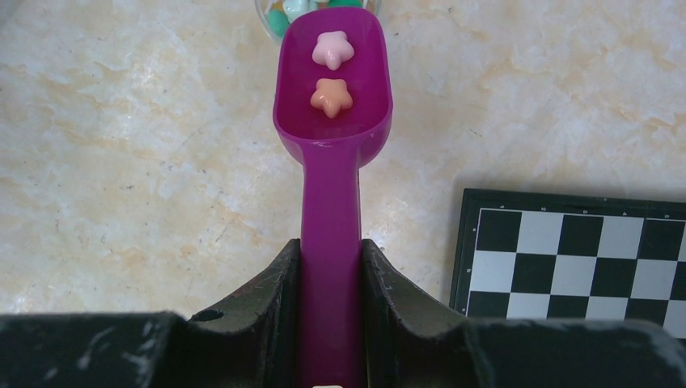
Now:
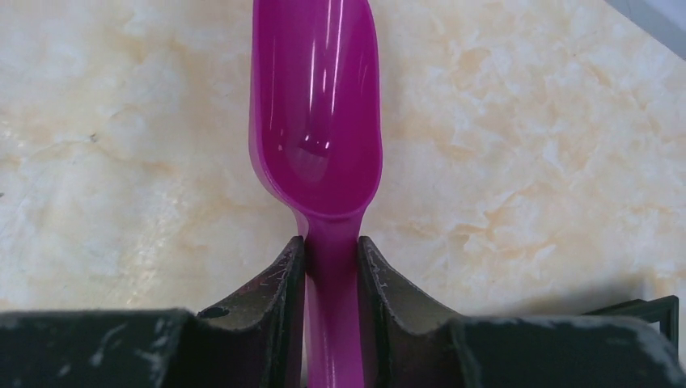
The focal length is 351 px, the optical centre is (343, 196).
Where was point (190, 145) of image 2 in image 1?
[499, 25]
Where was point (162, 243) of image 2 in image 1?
[468, 82]
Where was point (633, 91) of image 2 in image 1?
out of view
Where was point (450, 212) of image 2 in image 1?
[649, 107]
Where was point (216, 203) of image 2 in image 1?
[504, 64]
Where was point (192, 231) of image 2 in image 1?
[486, 79]
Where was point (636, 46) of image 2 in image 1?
out of view
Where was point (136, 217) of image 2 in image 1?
[459, 63]
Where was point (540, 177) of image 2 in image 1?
out of view
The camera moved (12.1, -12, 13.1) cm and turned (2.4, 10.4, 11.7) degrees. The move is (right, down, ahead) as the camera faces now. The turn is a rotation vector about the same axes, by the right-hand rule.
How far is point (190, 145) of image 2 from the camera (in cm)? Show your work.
In image 1: (499, 25)
Lens distortion: small
With the camera's turn undone = (499, 25) rotated by (-2.4, -10.4, -11.7) degrees = (393, 31)
Parallax in x = 393 - 190 = 203 px
Pixels from centre = 393 - 343 = 50 px
Depth = (focal length · move right - pixels from centre · move ahead) / parallax = (351 · 12.1 - 50 · 13.1) / 203 = (4247.1 - 655) / 203 = 3592.1 / 203 = 17.7 cm
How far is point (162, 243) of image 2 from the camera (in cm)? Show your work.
In image 1: (468, 82)
Lens distortion: small
With the camera's turn undone = (468, 82) rotated by (-2.4, -10.4, -11.7) degrees = (377, 87)
Parallax in x = 377 - 162 = 215 px
Pixels from centre = 377 - 343 = 34 px
Depth = (focal length · move right - pixels from centre · move ahead) / parallax = (351 · 12.1 - 34 · 13.1) / 215 = (4247.1 - 445.4) / 215 = 3801.7 / 215 = 17.7 cm
